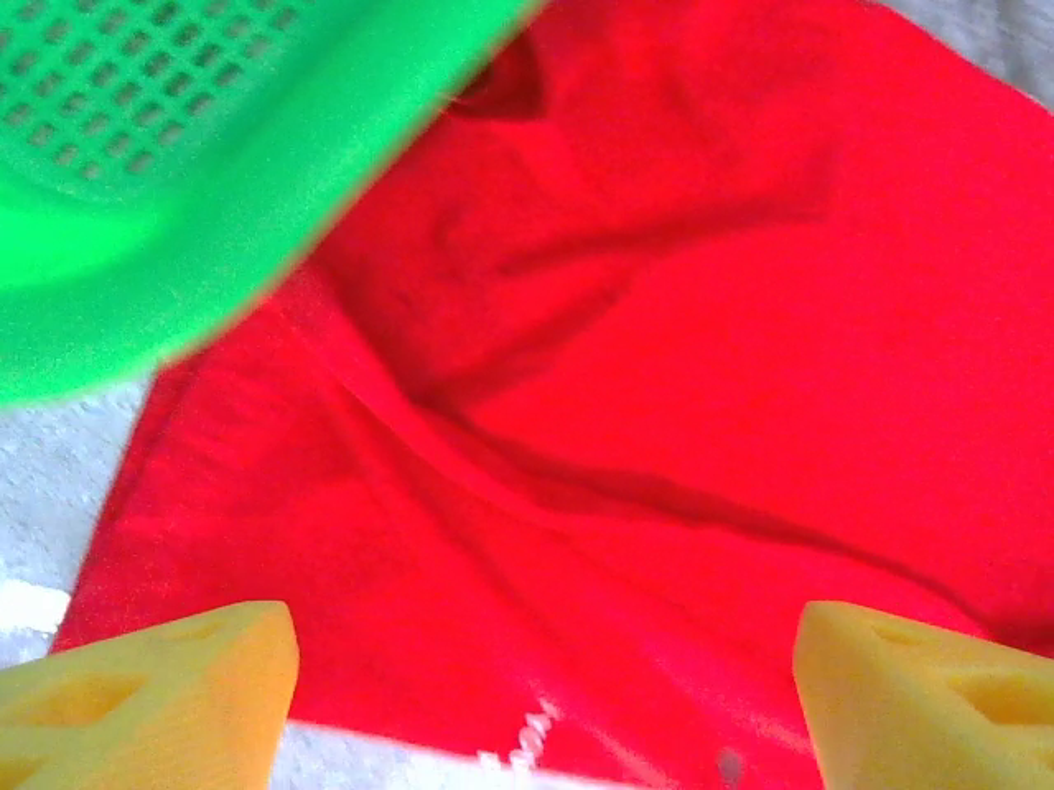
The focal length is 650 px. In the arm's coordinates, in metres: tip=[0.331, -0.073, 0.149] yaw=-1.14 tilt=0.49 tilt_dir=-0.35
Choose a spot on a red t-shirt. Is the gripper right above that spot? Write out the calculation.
Red t-shirt: pixel (661, 379)
Spot straight below the gripper: (406, 462)
Offset right in the image ≈ 0.096 m
Offset up in the image ≈ 0.025 m
Image right, in the arm's axes = (cos(yaw), sin(yaw)) = (cos(-1.14), sin(-1.14)) = (0.418, -0.909)
Image up, in the arm's axes = (-sin(yaw), cos(yaw)) = (0.909, 0.418)
Move = offset right × image right + offset up × image up = 0.096 × (0.418, -0.909) + 0.025 × (0.909, 0.418) = (0.063, -0.077) m
Target = tip + move = (0.331, -0.073) + (0.063, -0.077) = (0.394, -0.150) m
Distance to move = √(0.063² + (-0.077)²) = 0.099 m
Lined up (within 0.02 m)? 0.099 ≥ 0.02, so no
